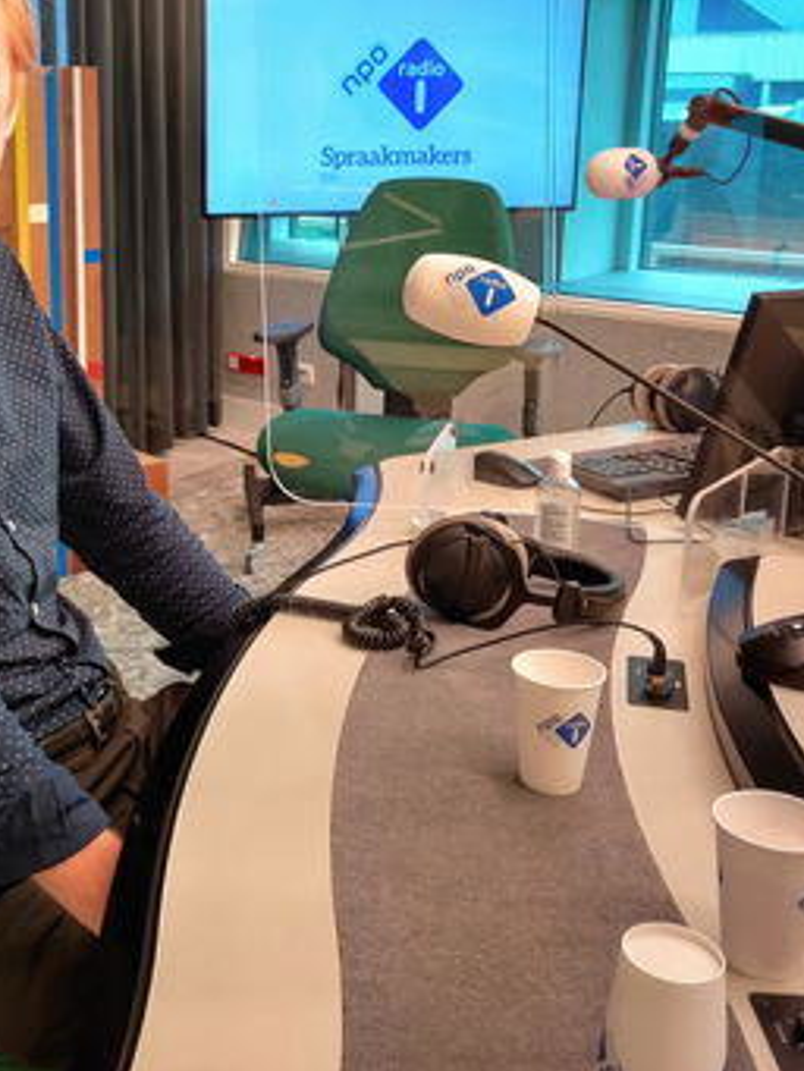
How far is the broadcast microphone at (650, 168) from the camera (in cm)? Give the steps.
Edges: (590, 192), (742, 107)
Physical span parallel to the image plane ≈ 26.8 cm
Span in pixels = √((742 − 590)² + (192 − 107)²) = 174 px
Focal length ≈ 1380 px
Depth = focal length × physical span ÷ span in pixels = 1380 × 26.8 ÷ 174 = 212.6 cm
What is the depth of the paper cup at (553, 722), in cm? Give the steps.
Edges: (557, 647), (557, 797)
Physical span parallel to the image plane ≈ 11.5 cm
Span in pixels = 797 − 647 = 150 px
Depth = focal length × physical span ÷ span in pixels = 1380 × 11.5 ÷ 150 = 105.8 cm
